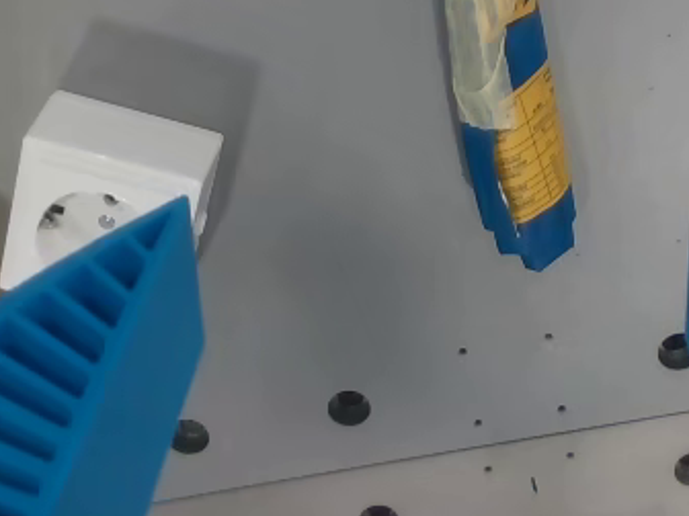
depth of the blue bag at pixel x=505, y=52: 42 cm
depth of the white socket block at pixel x=105, y=191: 44 cm
depth of point x=651, y=435: 53 cm
